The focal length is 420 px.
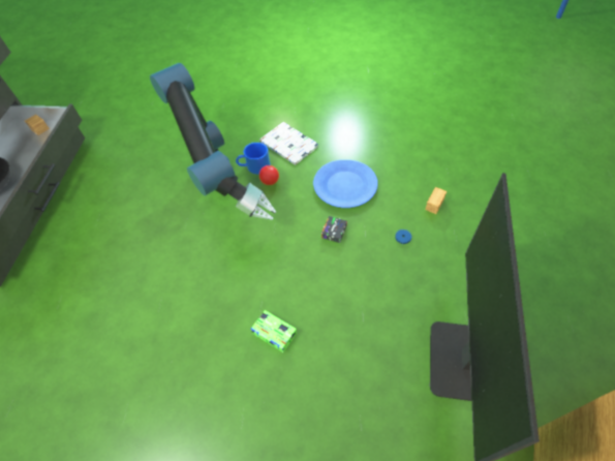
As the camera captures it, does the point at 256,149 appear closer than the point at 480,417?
No

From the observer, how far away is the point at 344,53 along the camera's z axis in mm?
2098

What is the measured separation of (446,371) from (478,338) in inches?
8.15

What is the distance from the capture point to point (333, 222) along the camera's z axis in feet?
4.80

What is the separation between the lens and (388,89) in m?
1.92

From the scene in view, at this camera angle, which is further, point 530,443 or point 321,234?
point 321,234

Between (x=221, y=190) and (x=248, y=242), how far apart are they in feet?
0.78

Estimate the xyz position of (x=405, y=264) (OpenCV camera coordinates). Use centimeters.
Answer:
(32.8, 11.2, 138.5)

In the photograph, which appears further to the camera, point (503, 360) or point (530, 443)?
point (503, 360)

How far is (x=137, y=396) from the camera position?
1.20 metres

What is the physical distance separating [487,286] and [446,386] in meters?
0.34

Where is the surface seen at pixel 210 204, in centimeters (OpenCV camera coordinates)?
(-35.2, -9.7, 158.3)

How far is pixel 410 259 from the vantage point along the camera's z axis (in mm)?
1392

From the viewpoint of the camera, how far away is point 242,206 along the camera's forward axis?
132.4 centimetres

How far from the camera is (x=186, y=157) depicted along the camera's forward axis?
1.73m

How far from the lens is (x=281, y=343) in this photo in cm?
122.2

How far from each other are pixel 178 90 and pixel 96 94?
809 millimetres
